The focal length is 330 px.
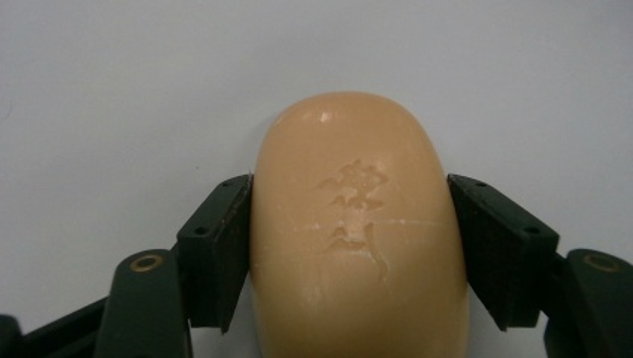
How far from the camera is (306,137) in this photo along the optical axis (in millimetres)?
84

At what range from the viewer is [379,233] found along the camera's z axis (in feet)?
0.23

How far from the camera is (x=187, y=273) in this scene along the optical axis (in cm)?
6.7

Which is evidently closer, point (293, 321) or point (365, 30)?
point (293, 321)

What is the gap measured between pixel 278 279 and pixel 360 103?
2.00 inches

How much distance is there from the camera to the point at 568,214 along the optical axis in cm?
10.8

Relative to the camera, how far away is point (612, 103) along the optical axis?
0.12 meters

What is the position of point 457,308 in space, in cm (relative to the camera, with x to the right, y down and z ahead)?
(3.2, 2.9, 7.3)

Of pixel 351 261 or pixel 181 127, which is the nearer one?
pixel 351 261

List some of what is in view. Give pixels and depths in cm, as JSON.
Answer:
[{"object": "peach soap bar", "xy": [359, 230], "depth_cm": 7.2}]

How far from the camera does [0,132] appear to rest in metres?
0.12

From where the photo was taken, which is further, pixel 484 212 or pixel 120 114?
pixel 120 114

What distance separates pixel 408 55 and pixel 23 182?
0.15 meters

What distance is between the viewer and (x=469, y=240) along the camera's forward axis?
0.08 metres

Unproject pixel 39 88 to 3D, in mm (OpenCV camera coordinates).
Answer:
(-112, -37, 130)

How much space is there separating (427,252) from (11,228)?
0.433ft

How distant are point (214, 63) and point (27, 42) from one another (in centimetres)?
8.4

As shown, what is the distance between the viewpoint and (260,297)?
73 millimetres
